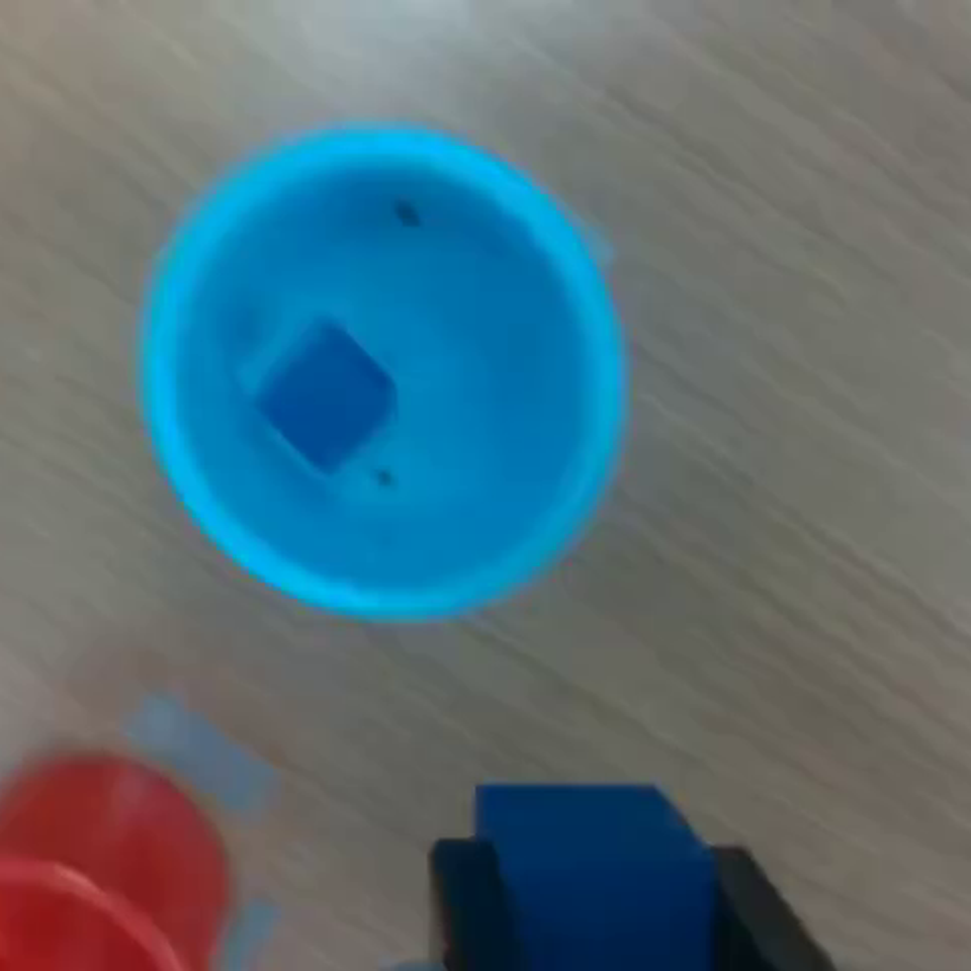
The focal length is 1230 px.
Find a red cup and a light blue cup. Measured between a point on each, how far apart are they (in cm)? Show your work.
Red cup: at (92, 868), depth ≈ 29.9 cm
Light blue cup: at (383, 363), depth ≈ 32.4 cm
Difference in the image plane ≈ 14.3 cm
Depth difference = 32.4 - 29.9 = 2.5 cm
Distance = √(difference in the image plane² + depth difference²) = √(14.3² + 2.5²) = 14.5 cm
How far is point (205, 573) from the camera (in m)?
0.35
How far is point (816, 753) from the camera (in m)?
0.34
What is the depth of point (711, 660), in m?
0.34
